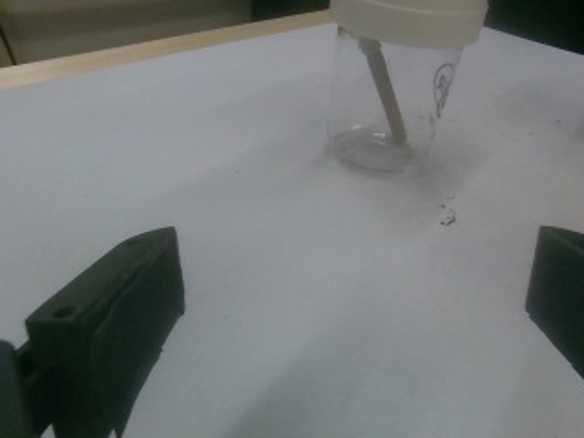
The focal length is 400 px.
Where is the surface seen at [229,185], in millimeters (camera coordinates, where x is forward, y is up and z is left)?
(242, 20, 37)

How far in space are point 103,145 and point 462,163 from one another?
246mm

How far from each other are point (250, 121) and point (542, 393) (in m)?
0.245

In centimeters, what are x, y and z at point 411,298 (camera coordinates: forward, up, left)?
(18.7, -3.8, -5.7)

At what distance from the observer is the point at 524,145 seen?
0.994 feet

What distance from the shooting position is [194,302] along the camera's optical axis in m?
0.179

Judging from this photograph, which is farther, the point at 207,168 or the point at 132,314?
the point at 207,168

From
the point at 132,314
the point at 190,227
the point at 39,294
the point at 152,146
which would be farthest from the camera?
the point at 152,146

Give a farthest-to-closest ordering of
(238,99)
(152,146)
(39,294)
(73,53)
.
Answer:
(73,53) > (238,99) > (152,146) > (39,294)

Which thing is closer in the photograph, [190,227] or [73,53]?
[190,227]

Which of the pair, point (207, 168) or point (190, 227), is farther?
point (207, 168)

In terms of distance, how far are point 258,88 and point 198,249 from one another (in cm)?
19.2

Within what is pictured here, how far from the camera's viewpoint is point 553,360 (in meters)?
0.165

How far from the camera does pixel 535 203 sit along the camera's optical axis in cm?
24.8

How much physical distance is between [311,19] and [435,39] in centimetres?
40.5

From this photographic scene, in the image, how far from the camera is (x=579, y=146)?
1.008 ft

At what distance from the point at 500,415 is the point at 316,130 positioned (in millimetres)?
215

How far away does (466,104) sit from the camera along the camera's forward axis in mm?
350

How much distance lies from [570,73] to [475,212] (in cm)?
32.7

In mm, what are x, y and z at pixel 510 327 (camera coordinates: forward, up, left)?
(177, -50, -101)

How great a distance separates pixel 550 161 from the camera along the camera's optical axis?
0.287 meters

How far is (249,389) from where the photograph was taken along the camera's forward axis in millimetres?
151

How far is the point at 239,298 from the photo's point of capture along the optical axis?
18.2cm
